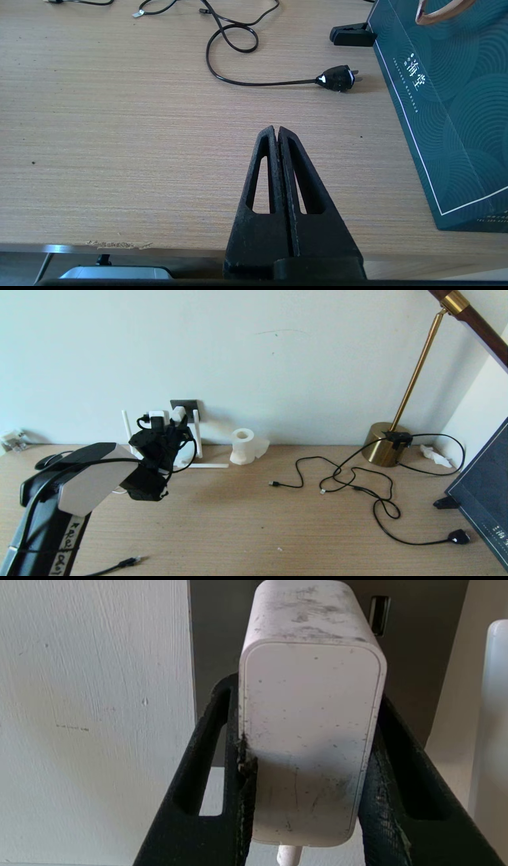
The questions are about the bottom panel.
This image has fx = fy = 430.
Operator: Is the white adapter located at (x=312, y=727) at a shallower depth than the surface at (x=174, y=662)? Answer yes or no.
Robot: yes
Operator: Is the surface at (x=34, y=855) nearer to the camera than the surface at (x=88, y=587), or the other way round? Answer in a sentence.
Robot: The nearer to the camera, of the surface at (x=88, y=587) and the surface at (x=34, y=855), is the surface at (x=88, y=587).
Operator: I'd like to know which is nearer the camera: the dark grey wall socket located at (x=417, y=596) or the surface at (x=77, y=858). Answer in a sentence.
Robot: Depth-wise, of the dark grey wall socket located at (x=417, y=596) and the surface at (x=77, y=858), the nearer is the dark grey wall socket located at (x=417, y=596).
